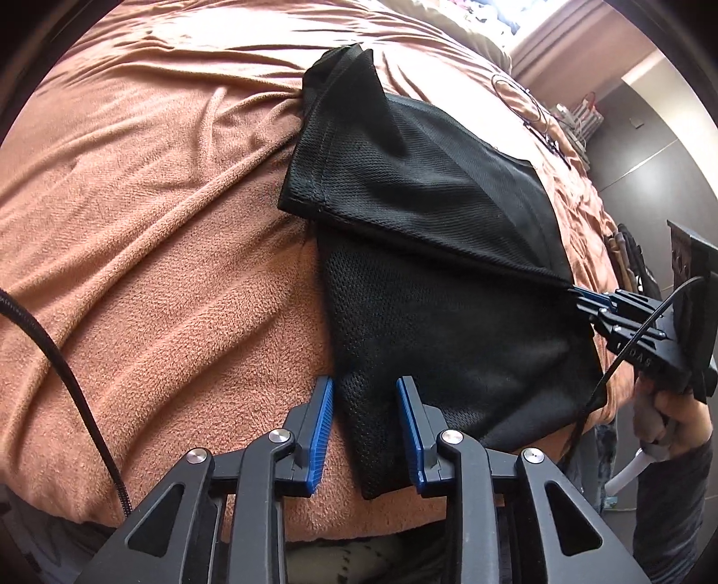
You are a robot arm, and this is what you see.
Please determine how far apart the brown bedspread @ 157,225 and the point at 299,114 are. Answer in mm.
128 millimeters
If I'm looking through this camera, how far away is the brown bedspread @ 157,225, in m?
0.097 meters
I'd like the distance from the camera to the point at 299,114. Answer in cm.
15.9 centimeters
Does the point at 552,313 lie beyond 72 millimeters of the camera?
Yes
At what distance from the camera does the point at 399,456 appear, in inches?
4.2 inches
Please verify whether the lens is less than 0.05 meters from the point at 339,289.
No
